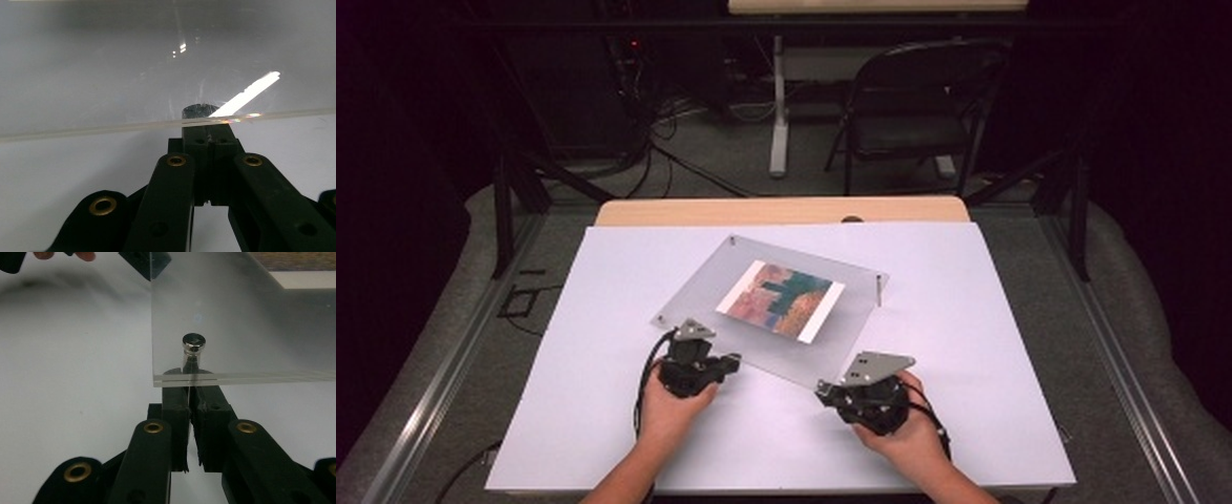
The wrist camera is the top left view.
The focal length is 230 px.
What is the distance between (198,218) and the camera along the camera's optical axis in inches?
4.36

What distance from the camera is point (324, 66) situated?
180mm

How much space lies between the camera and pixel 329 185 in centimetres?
13.2

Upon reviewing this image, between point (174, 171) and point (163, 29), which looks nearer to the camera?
point (174, 171)

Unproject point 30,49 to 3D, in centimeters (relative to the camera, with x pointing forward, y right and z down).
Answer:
(13.6, -7.9, -4.4)

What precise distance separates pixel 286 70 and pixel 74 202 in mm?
166

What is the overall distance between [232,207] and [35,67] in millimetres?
126

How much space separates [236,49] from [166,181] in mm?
137

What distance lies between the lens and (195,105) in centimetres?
12.8

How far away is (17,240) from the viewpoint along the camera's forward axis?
0.315 feet

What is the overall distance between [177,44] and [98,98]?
0.069 m

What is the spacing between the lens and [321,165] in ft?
0.449

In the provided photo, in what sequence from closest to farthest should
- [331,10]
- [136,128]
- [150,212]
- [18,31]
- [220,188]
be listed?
1. [150,212]
2. [220,188]
3. [136,128]
4. [18,31]
5. [331,10]

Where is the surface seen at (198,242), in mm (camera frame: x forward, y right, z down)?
(106, 15, 55)

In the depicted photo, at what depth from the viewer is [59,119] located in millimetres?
121

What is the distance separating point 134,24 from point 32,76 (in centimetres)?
7.3

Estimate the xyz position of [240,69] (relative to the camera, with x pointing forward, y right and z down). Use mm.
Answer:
(160, 52, -40)

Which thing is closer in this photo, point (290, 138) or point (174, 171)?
point (174, 171)

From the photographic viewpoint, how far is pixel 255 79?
0.521ft

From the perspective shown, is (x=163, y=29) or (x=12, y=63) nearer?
(x=12, y=63)

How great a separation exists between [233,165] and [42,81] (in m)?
0.112

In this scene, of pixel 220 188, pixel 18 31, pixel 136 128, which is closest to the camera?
pixel 220 188

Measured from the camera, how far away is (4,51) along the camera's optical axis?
0.133 m
